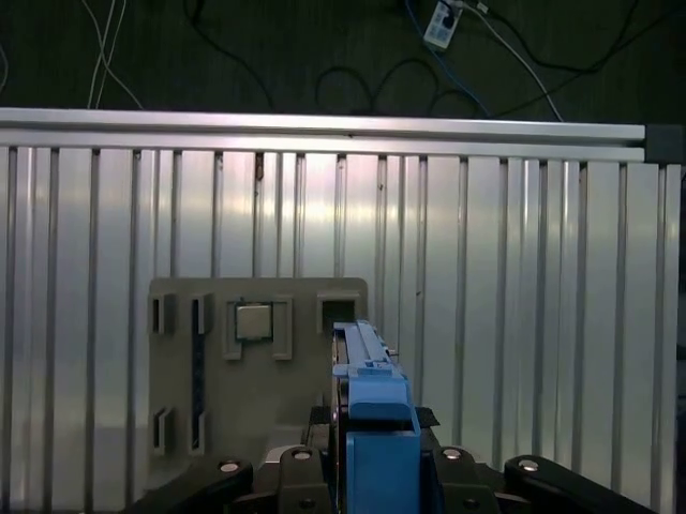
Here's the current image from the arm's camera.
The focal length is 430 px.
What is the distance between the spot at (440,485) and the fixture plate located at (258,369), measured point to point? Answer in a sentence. I get 32.4 cm.
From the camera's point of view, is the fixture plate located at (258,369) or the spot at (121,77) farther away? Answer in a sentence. My answer is the spot at (121,77).
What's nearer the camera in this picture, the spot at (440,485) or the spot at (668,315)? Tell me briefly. Going with the spot at (440,485).
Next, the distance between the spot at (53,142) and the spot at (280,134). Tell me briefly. approx 22.1 cm
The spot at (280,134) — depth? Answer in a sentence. It's 41.8 cm away.
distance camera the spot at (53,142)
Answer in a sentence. The depth is 40.9 cm.
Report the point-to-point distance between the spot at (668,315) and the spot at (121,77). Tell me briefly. Around 140.7 cm.
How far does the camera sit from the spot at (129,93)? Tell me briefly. Looks like 123.7 cm.
